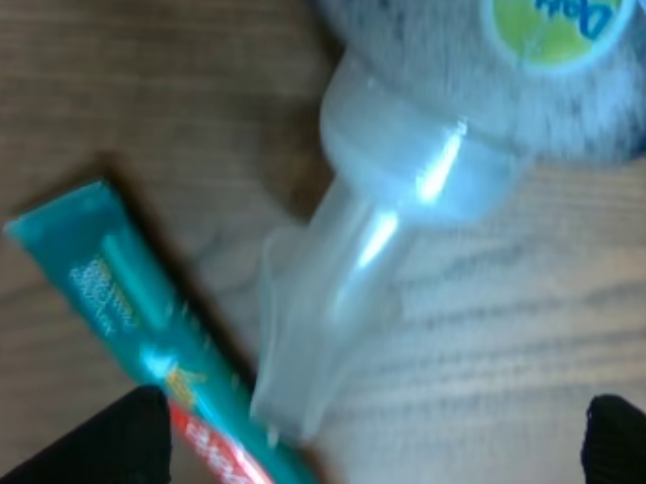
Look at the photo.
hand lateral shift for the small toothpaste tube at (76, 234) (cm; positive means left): 8
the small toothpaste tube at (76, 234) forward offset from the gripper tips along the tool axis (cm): 6
